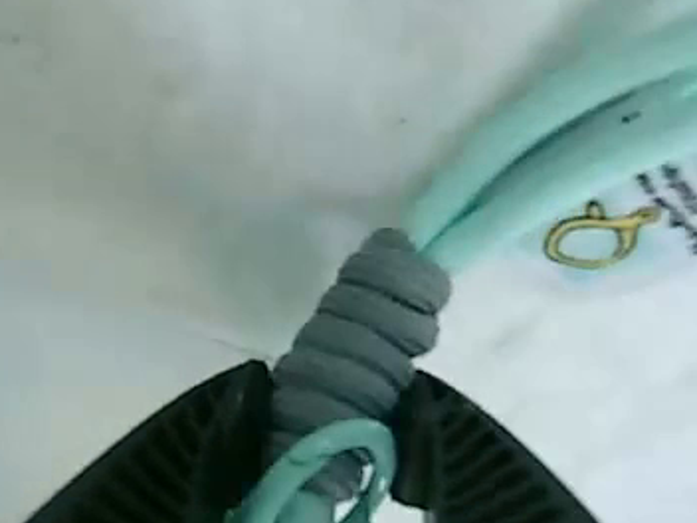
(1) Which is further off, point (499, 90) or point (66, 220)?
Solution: point (66, 220)
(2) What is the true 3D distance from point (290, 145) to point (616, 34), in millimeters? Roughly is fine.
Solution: roughly 45 millimetres
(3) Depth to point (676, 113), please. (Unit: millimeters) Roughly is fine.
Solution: roughly 109 millimetres
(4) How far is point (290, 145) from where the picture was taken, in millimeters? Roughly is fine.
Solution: roughly 125 millimetres
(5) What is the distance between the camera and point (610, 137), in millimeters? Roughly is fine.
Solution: roughly 112 millimetres
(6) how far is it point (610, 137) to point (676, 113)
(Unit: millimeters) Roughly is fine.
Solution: roughly 8 millimetres
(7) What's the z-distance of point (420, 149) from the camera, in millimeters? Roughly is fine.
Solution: roughly 121 millimetres
